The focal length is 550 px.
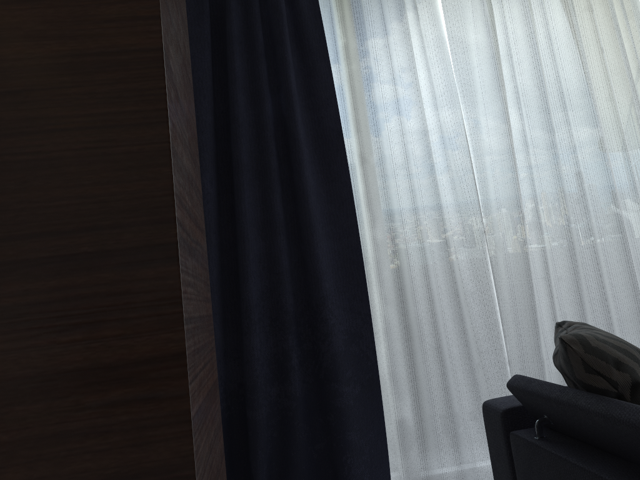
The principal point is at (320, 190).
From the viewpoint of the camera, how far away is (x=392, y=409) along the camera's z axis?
7.87ft

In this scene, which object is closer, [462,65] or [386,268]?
[386,268]

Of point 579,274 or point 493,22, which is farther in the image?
point 493,22

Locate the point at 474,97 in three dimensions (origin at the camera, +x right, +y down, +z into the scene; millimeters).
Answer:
(754, -456, 2691)

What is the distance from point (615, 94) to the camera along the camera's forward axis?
2820mm

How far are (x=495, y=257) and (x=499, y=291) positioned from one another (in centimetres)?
15

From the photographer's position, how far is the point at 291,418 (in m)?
2.23

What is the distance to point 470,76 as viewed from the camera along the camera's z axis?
2.71m

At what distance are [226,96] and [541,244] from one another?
1611mm

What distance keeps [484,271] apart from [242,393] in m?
1.19

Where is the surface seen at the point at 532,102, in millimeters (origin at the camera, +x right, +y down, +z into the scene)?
(1056, -436, 2740)

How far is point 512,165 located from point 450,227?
1.34ft

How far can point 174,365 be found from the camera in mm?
698

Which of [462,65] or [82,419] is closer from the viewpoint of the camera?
[82,419]

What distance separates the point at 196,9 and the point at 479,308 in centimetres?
188

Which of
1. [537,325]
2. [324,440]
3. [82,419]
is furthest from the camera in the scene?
[537,325]

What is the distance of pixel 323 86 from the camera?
2.55 m

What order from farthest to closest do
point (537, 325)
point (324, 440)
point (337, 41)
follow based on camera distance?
1. point (337, 41)
2. point (537, 325)
3. point (324, 440)

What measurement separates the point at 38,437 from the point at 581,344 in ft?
4.11

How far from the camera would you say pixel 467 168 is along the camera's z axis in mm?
2611

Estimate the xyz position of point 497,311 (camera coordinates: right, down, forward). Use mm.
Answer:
(799, 545, 2489)

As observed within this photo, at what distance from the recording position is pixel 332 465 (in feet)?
7.38

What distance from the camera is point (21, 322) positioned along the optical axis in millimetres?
689
